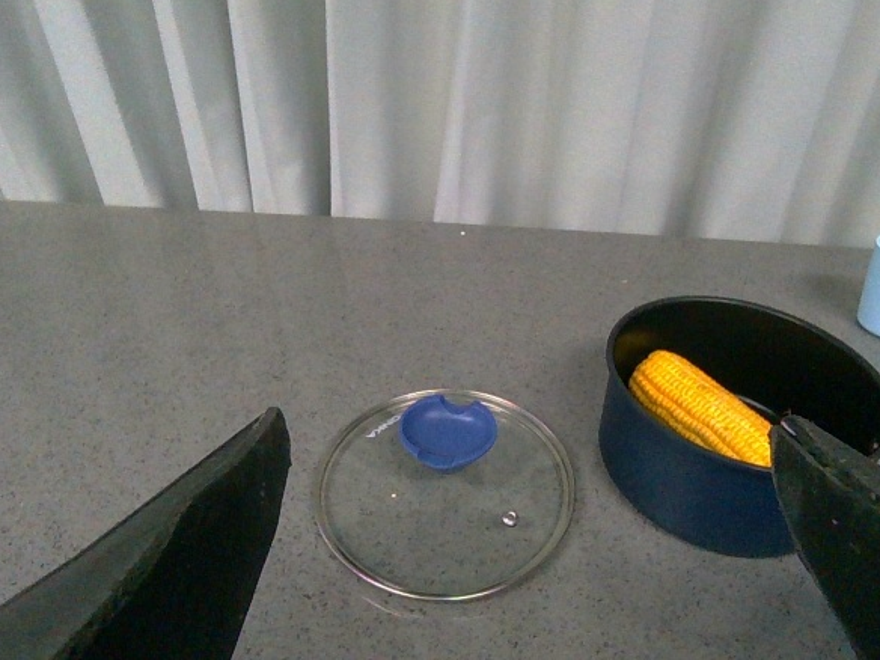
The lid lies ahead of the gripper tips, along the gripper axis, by 20 centimeters.
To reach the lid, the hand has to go left.
